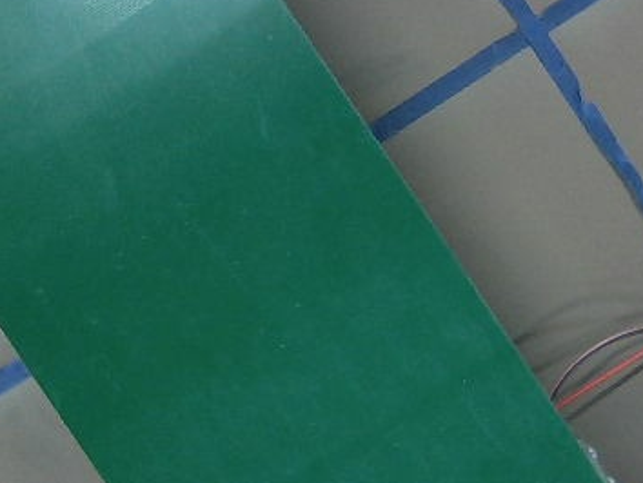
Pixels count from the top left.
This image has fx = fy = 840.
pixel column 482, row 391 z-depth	299 mm.
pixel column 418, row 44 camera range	382 mm.
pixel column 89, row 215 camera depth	302 mm.
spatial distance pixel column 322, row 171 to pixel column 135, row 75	75 mm.
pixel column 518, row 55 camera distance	382 mm.
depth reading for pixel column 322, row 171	304 mm.
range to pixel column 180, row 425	296 mm.
